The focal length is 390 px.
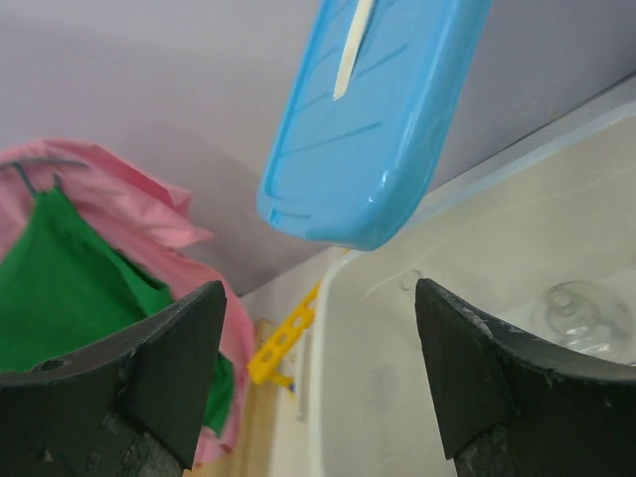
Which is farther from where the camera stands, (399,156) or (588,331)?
(588,331)

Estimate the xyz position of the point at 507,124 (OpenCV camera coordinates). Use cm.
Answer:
(27.6, -17.0, 58.1)

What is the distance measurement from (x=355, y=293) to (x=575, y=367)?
337 mm

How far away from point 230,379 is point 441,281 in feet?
1.330

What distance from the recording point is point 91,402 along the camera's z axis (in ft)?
0.208

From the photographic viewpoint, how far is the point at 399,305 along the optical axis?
1.397ft

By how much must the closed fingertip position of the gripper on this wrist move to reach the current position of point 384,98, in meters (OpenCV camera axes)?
(0.033, -0.090, 0.049)

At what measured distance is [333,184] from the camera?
0.221 m

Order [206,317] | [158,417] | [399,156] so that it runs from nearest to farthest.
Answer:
[158,417] → [206,317] → [399,156]

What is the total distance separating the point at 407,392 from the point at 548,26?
0.483 meters

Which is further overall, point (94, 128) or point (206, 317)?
point (94, 128)

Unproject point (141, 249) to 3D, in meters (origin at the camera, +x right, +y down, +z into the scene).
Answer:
(-0.256, 0.017, 0.542)

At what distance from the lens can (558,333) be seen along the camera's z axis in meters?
0.326

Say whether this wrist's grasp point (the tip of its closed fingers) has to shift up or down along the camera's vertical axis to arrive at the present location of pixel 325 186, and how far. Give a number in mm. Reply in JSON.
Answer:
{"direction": "up", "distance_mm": 49}

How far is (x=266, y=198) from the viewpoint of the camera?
1.048ft

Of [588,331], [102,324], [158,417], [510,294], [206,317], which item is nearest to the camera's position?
[158,417]

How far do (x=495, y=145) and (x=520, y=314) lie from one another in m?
0.293

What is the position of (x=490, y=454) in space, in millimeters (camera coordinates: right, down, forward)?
(36, 47, 83)

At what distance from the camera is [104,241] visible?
50.7 cm

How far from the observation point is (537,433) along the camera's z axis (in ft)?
0.214

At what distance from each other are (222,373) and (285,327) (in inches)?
6.86

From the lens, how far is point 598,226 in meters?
0.336

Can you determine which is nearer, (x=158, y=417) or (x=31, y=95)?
(x=158, y=417)

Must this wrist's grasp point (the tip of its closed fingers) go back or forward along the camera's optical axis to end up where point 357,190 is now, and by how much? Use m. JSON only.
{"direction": "forward", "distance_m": 0.041}

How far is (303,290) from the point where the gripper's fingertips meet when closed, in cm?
58.2

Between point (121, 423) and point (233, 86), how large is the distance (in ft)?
1.832

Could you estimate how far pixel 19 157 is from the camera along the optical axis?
0.453 meters
